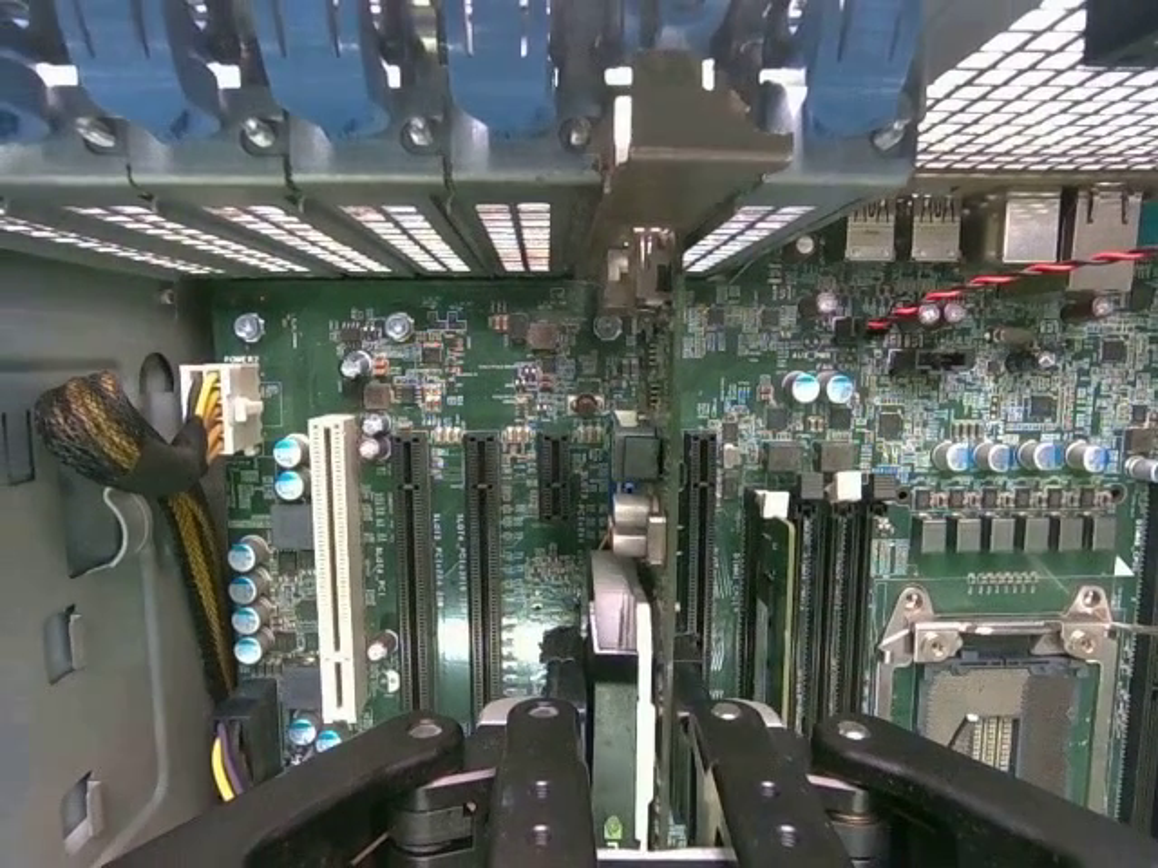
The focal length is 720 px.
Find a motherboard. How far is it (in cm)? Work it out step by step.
Pixel: (911, 496)
Edge pixels: (229, 493), (1143, 539)
Size in the image = √((1143 - 229)² + (539 - 493)²) = 915 px
Real size ≈ 27.4 cm
Depth = focal length × real size / size in the image = 720 × 27.4 / 915 = 21.6 cm
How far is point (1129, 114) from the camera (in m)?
0.128
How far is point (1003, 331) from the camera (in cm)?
20.4
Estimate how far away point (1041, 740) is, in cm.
22.0
